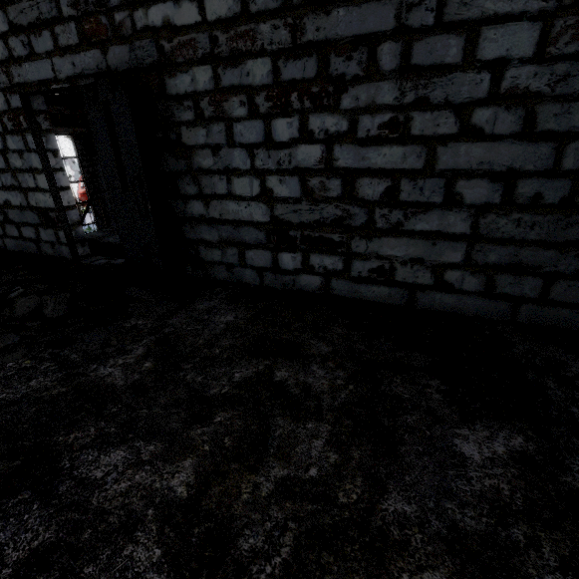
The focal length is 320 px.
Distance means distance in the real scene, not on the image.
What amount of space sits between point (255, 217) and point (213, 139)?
876 millimetres

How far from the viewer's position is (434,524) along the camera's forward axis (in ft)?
4.58

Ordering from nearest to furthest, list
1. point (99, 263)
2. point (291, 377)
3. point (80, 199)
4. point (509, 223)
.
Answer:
point (291, 377)
point (509, 223)
point (99, 263)
point (80, 199)

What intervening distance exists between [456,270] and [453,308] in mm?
380

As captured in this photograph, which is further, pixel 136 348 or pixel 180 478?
pixel 136 348

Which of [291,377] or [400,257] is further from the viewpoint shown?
[400,257]

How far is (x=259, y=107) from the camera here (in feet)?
9.60

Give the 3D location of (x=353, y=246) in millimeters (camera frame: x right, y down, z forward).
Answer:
(631, -424, 3105)

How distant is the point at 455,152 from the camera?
97.3 inches

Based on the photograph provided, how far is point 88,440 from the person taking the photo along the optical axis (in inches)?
74.4

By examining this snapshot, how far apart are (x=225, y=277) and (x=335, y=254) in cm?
142

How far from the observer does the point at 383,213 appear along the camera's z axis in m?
2.87

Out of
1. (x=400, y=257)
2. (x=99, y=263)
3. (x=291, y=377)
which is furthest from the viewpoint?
(x=99, y=263)

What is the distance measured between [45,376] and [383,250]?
2.95 m

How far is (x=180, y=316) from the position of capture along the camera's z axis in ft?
10.5

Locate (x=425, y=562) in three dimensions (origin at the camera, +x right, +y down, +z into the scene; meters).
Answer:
(0.54, 1.09, 1.27)

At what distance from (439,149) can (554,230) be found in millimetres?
1086

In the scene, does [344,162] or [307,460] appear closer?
[307,460]

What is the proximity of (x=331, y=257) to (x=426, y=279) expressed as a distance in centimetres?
93

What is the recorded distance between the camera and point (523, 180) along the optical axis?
237 cm

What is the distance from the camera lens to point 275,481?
63.4 inches

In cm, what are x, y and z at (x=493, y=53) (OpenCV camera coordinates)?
(142, -164, 216)

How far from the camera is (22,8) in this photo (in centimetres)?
350
